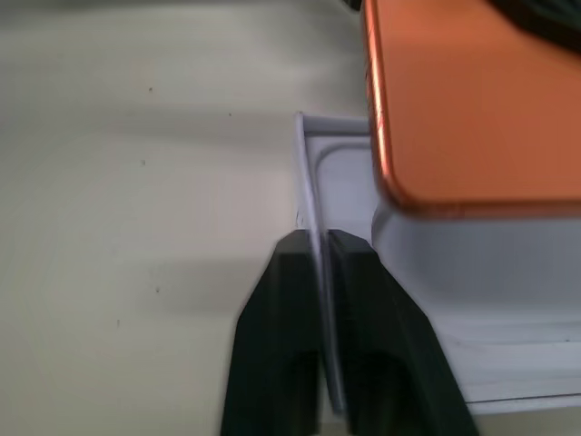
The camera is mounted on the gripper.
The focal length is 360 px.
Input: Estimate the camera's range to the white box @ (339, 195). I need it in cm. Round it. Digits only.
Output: 11
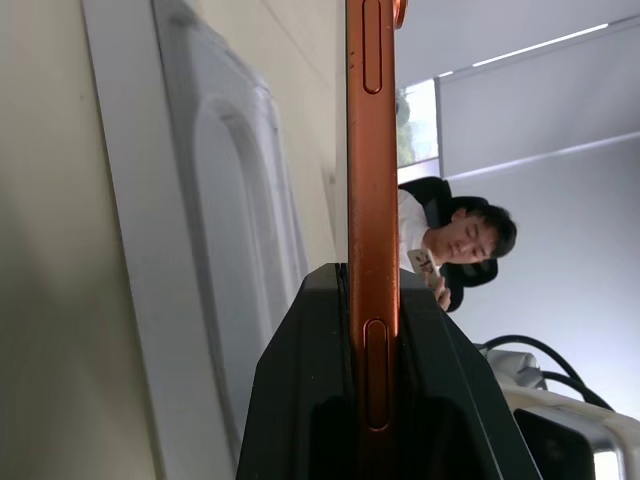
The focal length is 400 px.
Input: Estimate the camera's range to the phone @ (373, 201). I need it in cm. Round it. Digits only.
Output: 7
